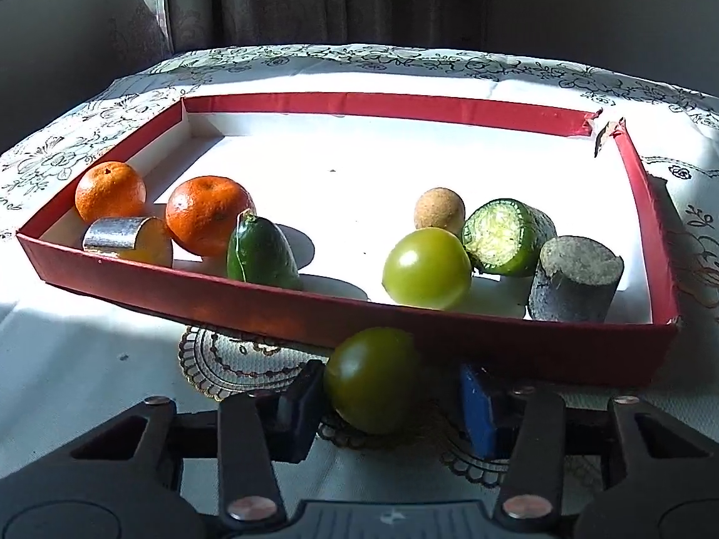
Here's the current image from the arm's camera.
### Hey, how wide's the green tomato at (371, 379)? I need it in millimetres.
About 26 mm

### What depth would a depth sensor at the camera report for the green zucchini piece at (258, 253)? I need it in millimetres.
About 180 mm

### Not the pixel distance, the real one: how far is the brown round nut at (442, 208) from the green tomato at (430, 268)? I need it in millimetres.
About 51 mm

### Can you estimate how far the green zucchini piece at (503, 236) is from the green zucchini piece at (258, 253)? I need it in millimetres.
About 97 mm

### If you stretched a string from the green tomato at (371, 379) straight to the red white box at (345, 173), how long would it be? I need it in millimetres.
About 182 mm

